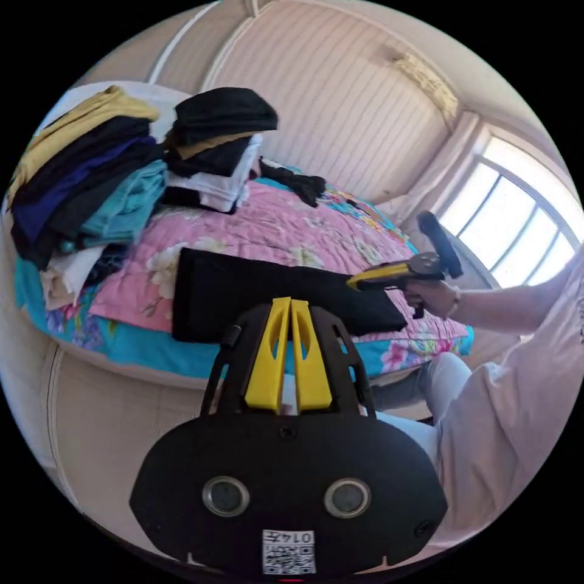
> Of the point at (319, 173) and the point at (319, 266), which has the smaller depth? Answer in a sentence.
I'd say the point at (319, 266).
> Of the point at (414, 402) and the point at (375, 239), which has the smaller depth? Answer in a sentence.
I'd say the point at (414, 402).
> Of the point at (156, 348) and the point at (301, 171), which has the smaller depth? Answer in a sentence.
I'd say the point at (156, 348).
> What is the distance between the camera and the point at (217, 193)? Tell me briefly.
40.5cm from the camera.
